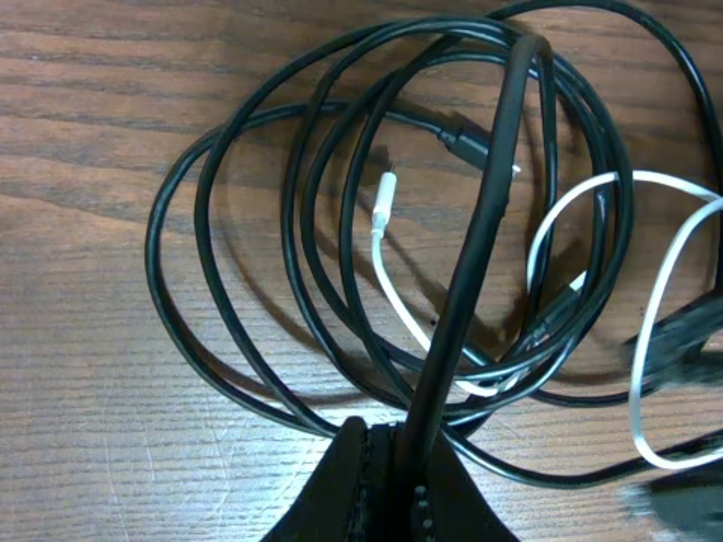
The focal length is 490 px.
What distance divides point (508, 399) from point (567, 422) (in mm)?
42

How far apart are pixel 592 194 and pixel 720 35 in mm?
87

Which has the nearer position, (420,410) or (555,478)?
(420,410)

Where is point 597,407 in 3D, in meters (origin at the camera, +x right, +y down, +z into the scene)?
(0.099, 0.057, 0.199)

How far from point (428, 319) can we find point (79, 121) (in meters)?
0.145

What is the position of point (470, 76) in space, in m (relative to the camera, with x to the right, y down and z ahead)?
(0.042, -0.075, 0.185)

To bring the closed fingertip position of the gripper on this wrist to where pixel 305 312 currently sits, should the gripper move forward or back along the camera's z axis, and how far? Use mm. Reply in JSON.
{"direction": "forward", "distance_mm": 86}

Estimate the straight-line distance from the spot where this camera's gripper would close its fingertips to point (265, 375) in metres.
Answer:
0.094

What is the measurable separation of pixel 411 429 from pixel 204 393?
13.1cm

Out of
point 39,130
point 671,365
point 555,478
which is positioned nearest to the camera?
point 671,365

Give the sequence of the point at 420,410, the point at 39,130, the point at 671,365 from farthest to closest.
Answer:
the point at 39,130
the point at 671,365
the point at 420,410

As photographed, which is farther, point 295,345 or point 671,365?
point 295,345

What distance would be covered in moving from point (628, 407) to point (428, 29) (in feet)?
0.546

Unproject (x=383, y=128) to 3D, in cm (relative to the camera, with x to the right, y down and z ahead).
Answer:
(0.8, -5.3, 18.4)

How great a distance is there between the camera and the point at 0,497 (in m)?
0.184

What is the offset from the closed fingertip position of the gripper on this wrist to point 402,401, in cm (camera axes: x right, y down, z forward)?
(1.1, 1.5, 8.9)

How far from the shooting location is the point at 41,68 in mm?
173

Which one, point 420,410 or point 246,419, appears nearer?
point 420,410

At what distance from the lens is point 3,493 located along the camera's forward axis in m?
0.184

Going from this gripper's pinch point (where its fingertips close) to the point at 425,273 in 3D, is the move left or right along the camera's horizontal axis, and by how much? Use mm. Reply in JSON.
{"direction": "right", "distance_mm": 20}

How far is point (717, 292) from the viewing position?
5.50 inches

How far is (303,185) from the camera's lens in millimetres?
183

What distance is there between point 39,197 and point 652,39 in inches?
9.46

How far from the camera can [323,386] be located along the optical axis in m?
0.191

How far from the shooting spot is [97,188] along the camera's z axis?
0.584ft

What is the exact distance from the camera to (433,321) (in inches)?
7.53

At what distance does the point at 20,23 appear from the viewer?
171mm
